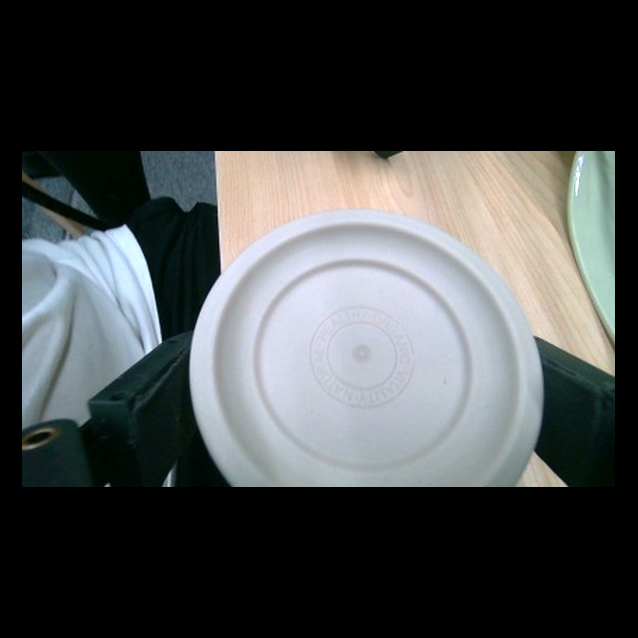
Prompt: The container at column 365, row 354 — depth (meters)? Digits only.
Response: 0.078

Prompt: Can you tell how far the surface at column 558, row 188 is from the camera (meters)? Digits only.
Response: 0.206

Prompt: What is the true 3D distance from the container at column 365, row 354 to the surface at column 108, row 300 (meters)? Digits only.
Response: 0.187

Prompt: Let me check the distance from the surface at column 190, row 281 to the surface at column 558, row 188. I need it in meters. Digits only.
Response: 0.262

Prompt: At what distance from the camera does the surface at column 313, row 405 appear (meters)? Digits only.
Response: 0.074

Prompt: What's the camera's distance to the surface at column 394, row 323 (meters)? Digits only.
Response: 0.080

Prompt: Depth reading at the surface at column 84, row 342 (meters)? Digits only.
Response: 0.154

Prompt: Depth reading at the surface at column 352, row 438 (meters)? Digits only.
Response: 0.071

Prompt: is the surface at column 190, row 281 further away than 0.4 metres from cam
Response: no

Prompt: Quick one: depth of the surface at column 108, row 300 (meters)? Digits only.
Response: 0.193

